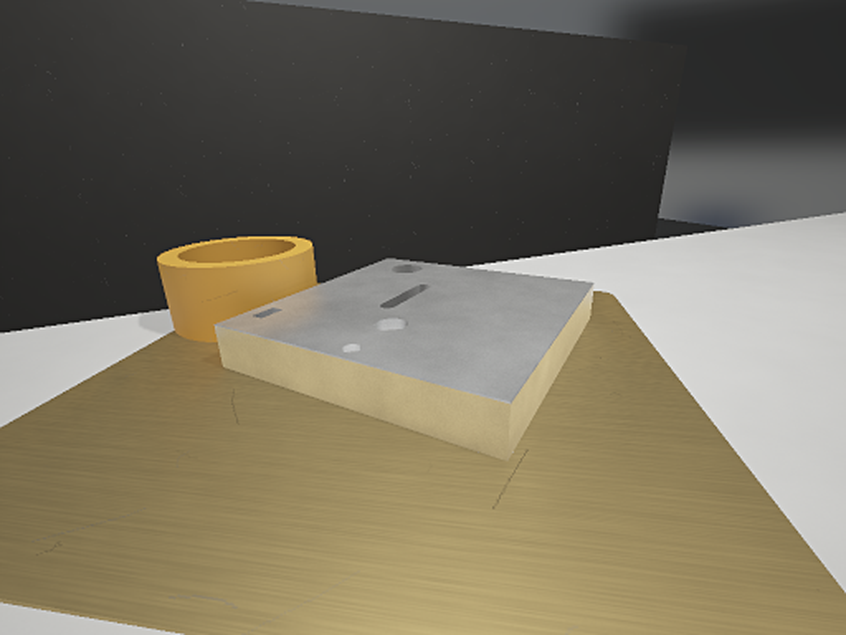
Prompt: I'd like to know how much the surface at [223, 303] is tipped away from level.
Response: 90°

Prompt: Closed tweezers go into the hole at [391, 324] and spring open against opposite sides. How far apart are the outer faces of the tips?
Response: 17 mm

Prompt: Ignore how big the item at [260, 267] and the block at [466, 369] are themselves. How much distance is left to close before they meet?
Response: 6 mm

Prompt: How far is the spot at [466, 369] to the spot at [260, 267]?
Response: 154 mm

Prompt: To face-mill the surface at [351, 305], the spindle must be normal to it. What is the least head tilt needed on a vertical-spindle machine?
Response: 0°

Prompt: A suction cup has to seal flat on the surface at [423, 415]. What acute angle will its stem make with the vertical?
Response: 90°

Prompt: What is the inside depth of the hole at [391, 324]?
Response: 6 mm

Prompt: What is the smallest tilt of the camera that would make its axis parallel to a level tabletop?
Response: 21°

